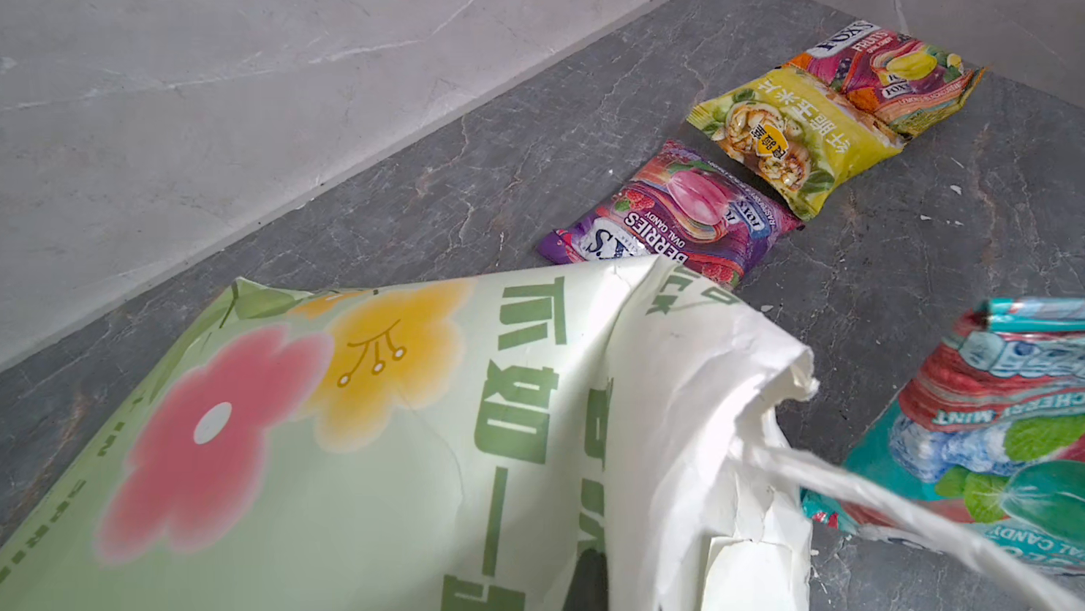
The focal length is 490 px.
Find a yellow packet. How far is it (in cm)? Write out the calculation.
Position in the image: (781, 125)
Edge pixels: (758, 174), (829, 91)
Size in the image = sqrt((829 - 758)**2 + (174 - 91)**2) = 109 px
Real size ~ 9.2 cm
Distance = focal length * real size / size in the image = 490 * 9.2 / 109 = 41.4 cm
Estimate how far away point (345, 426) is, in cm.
12.7
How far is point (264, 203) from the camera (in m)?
0.425
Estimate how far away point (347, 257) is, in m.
0.383
